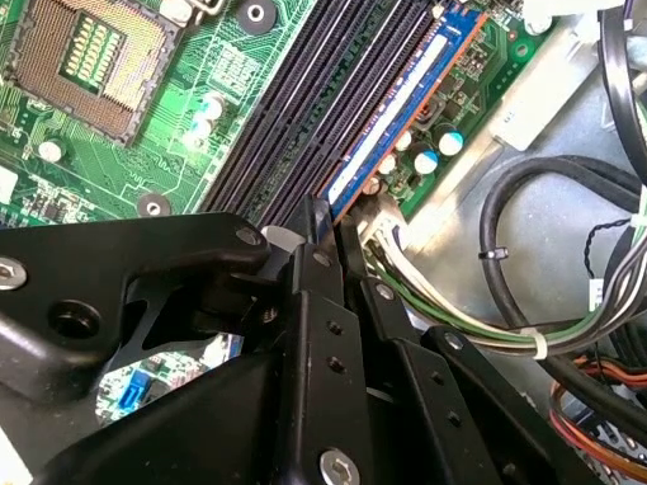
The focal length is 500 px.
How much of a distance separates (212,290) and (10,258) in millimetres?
41

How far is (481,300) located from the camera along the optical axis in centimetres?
21.4

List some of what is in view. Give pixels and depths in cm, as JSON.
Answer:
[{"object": "empty square processor socket", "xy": [91, 55], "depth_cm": 15.2}, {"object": "ram", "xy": [397, 112], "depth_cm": 14.1}]

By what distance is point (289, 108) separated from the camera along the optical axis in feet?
0.525

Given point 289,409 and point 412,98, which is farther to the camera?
point 412,98

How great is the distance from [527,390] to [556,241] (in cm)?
7.5

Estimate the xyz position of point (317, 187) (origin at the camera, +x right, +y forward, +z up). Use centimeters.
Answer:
(-0.2, 17.1, 1.9)

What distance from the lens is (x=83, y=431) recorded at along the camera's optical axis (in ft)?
0.212

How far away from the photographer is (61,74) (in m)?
0.153

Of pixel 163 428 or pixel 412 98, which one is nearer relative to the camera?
pixel 163 428

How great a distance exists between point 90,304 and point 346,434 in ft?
0.134

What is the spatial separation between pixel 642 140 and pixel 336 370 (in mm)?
108

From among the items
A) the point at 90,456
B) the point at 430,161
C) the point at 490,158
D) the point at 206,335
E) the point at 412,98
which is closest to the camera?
the point at 90,456

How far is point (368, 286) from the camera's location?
0.412 ft

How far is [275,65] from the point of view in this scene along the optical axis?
0.513 feet

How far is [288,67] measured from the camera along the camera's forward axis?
15.5 centimetres

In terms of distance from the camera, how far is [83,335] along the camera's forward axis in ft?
0.226

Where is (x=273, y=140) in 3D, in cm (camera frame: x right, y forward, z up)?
(-1.7, 16.4, 3.4)
